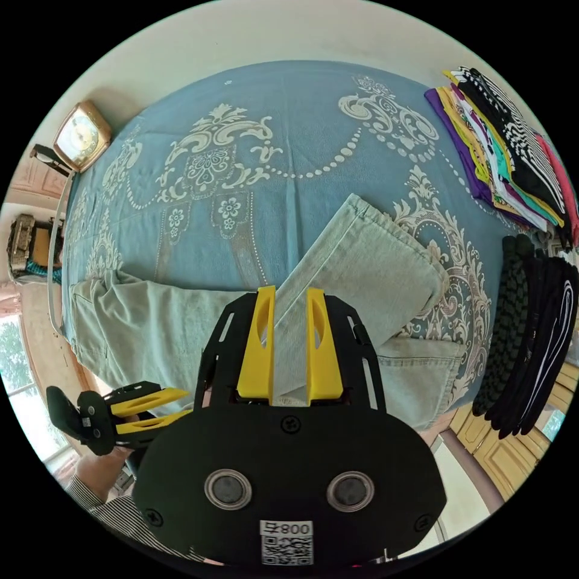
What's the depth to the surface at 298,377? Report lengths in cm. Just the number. 19.8
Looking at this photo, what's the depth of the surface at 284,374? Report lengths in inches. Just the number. 7.8
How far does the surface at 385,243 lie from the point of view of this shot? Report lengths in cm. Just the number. 18.2
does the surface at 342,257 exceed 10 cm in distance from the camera yes
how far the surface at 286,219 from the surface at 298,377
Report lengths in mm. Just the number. 200
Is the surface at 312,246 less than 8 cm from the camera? no
